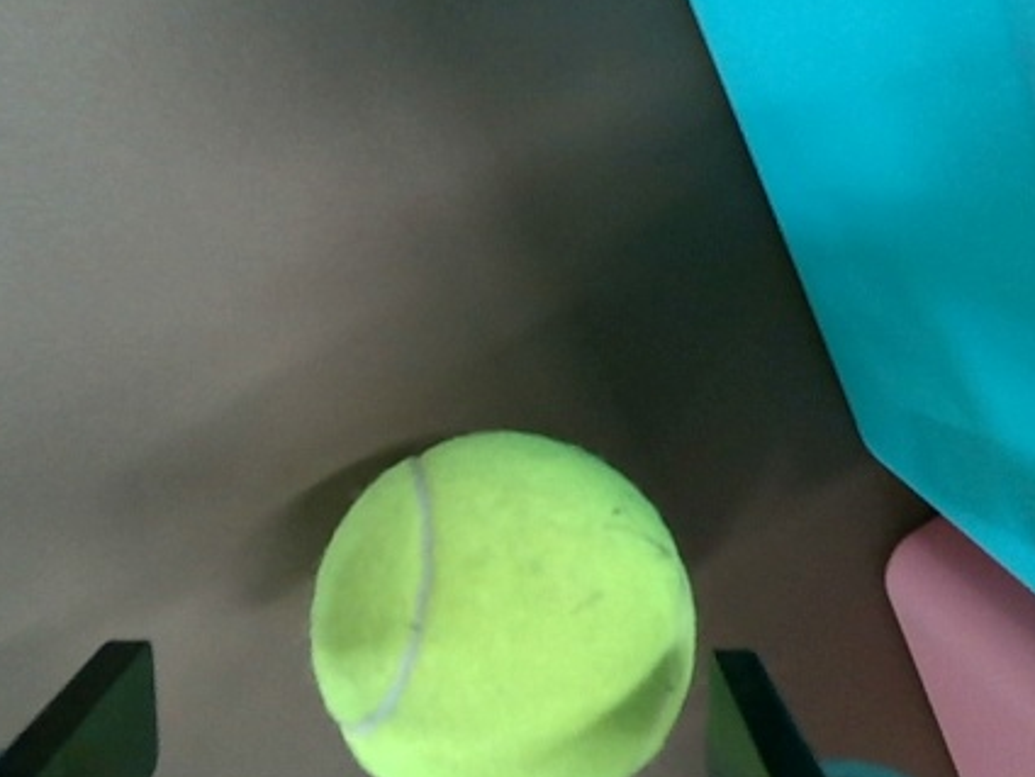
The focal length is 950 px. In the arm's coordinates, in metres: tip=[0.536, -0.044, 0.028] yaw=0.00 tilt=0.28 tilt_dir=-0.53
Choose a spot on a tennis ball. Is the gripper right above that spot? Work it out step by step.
Tennis ball: at (500, 627)
Going straight down, the gripper lands at: (438, 668)
Gap right in the picture ≈ 0.006 m
Gap up in the picture ≈ 0.021 m
Picture right, in the arm's axes = (cos(yaw), sin(yaw)) = (cos(0.00), sin(0.00)) = (1.000, 0.000)
Picture up, in the arm's axes = (-sin(yaw), cos(yaw)) = (0.000, 1.000)
Move = gap right × picture right + gap up × picture up = 0.006 × (1.000, 0.000) + 0.021 × (0.000, 1.000) = (0.006, 0.021) m
New position = tip + move = (0.536, -0.044) + (0.006, 0.021) = (0.542, -0.023) m
Distance to move = √(0.006² + 0.021²) = 0.022 m
Lined up (within 0.02 m)? 0.022 ≥ 0.02, so no
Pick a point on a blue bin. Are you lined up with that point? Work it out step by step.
Blue bin: at (885, 152)
Going straight down, the gripper lands at: (438, 668)
Gap right in the picture ≈ 0.063 m
Gap up in the picture ≈ 0.089 m
Picture right, in the arm's axes = (cos(yaw), sin(yaw)) = (cos(0.00), sin(0.00)) = (1.000, 0.000)
Picture up, in the arm's axes = (-sin(yaw), cos(yaw)) = (0.000, 1.000)
Move = gap right × picture right + gap up × picture up = 0.063 × (1.000, 0.000) + 0.089 × (0.000, 1.000) = (0.063, 0.089) m
New position = tip + move = (0.536, -0.044) + (0.063, 0.089) = (0.599, 0.045) m
Distance to move = √(0.063² + 0.089²) = 0.109 m
Lined up (within 0.02 m)? 0.109 ≥ 0.02, so no
